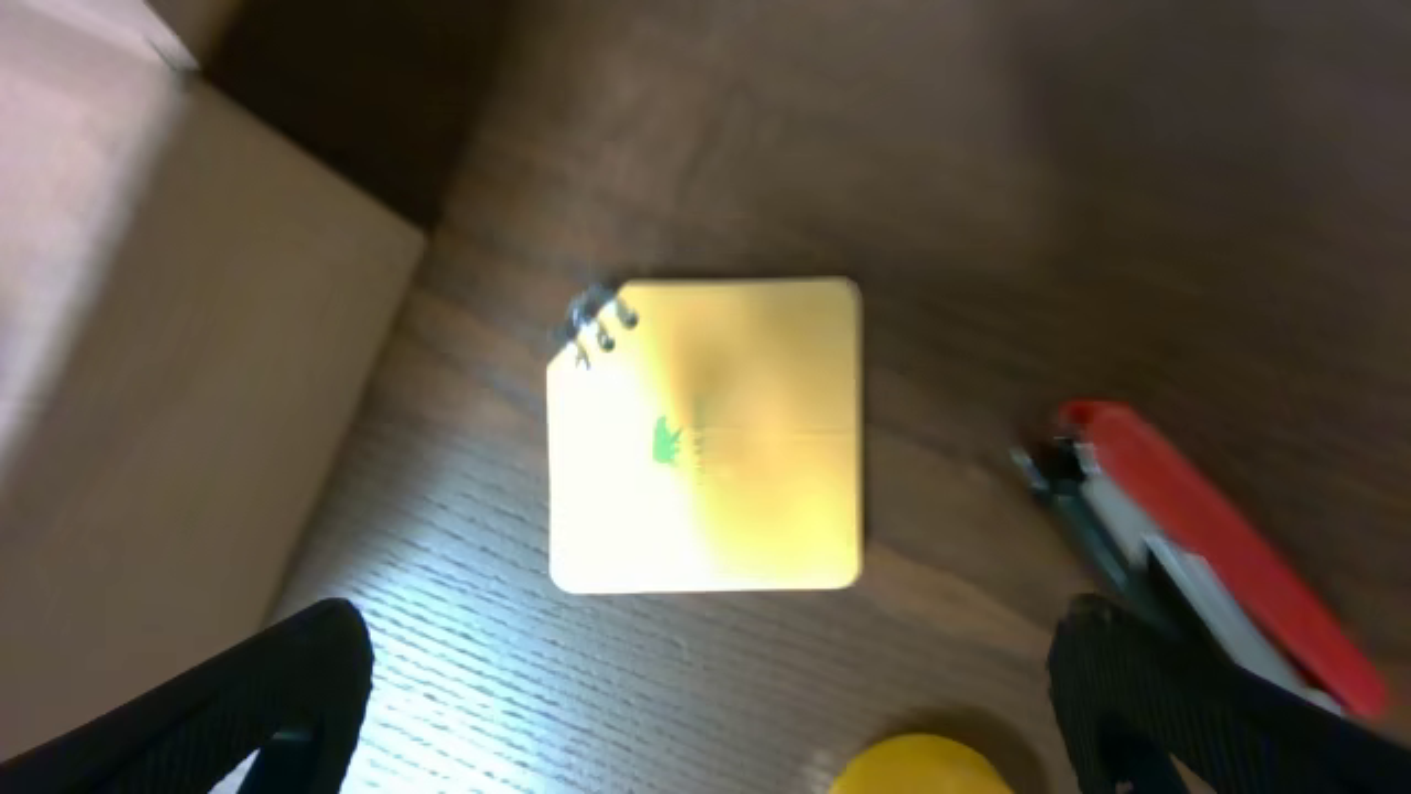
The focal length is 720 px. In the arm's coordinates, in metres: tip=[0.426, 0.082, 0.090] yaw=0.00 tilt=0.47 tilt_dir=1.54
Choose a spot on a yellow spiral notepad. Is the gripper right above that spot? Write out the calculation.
Yellow spiral notepad: at (702, 367)
Going straight down, the gripper lands at: (694, 540)
Error right in the picture ≈ 0.002 m
Error up in the picture ≈ 0.046 m
Picture right, in the arm's axes = (cos(yaw), sin(yaw)) = (cos(0.00), sin(0.00)) = (1.000, 0.000)
Picture up, in the arm's axes = (-sin(yaw), cos(yaw)) = (0.000, 1.000)
Move = error right × picture right + error up × picture up = 0.002 × (1.000, 0.000) + 0.046 × (0.000, 1.000) = (0.002, 0.046) m
New position = tip + move = (0.426, 0.082) + (0.002, 0.046) = (0.428, 0.128) m
Distance to move = √(0.002² + 0.046²) = 0.046 m
Lined up (within 0.02 m)? 0.046 ≥ 0.02, so no
